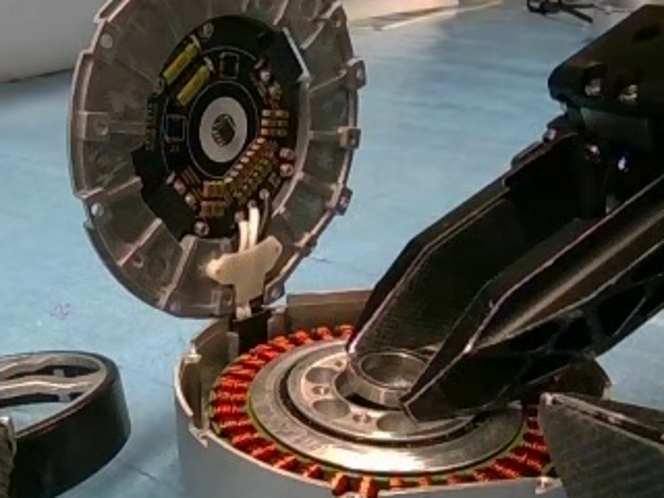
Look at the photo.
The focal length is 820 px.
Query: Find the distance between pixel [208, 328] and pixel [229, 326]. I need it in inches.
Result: 0.3 inches
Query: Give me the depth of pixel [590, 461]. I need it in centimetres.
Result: 9.8 centimetres
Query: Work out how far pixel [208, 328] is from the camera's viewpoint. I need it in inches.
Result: 7.7 inches
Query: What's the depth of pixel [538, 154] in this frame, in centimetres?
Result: 19.3 centimetres
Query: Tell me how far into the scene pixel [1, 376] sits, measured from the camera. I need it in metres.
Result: 0.182 metres
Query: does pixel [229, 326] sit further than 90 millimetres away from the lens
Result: yep
